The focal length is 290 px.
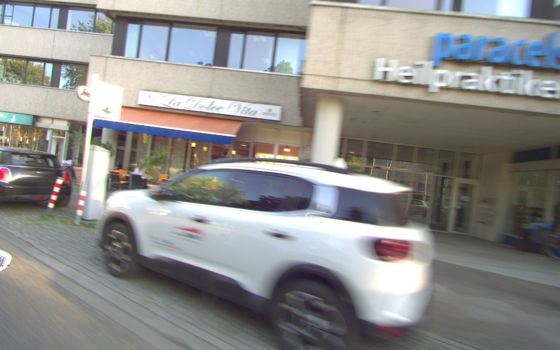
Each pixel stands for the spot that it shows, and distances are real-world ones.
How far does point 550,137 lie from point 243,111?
1006 cm

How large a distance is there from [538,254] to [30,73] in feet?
101

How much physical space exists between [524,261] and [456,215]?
19.9 feet

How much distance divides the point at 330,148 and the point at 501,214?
8566 mm

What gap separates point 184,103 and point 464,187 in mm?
12957

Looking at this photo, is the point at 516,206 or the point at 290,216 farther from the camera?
the point at 516,206

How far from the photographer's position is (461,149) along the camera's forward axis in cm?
1191

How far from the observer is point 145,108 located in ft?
40.0

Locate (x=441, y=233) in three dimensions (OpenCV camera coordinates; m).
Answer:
(6.65, 2.03, 11.93)

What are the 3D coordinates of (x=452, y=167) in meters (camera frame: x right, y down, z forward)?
(8.49, -0.73, 14.26)

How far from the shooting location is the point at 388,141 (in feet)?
40.3

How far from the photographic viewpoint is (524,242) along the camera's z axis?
9.25m

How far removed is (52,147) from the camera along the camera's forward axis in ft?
67.9

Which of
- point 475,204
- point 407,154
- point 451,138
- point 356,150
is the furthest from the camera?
point 356,150

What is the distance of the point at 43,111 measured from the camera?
64.9 ft

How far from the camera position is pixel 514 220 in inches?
444

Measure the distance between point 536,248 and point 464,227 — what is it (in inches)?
131

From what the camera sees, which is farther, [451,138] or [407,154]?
[407,154]

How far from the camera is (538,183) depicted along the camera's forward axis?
11614 mm

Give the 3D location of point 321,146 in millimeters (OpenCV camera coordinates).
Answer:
(1025, -884, 7370)

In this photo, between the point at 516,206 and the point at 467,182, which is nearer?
the point at 516,206

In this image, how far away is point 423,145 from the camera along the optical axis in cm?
1205

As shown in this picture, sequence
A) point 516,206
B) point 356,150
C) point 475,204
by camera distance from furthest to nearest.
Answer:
point 356,150 → point 475,204 → point 516,206
